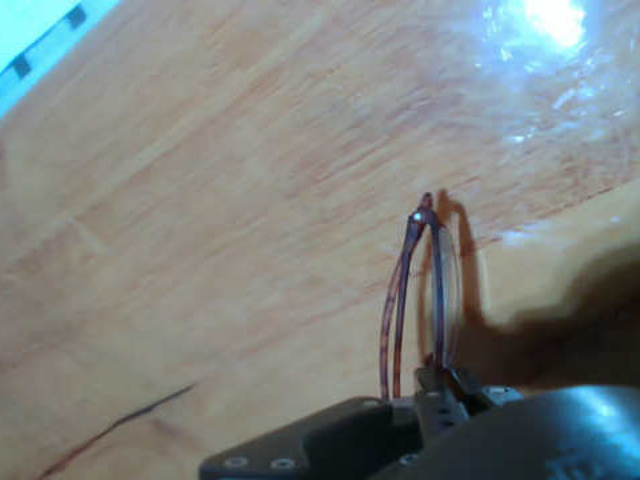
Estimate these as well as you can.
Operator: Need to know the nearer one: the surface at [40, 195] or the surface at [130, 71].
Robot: The surface at [130, 71]
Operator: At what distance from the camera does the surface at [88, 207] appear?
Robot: 30.9 cm
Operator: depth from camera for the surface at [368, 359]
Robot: 26.4 cm
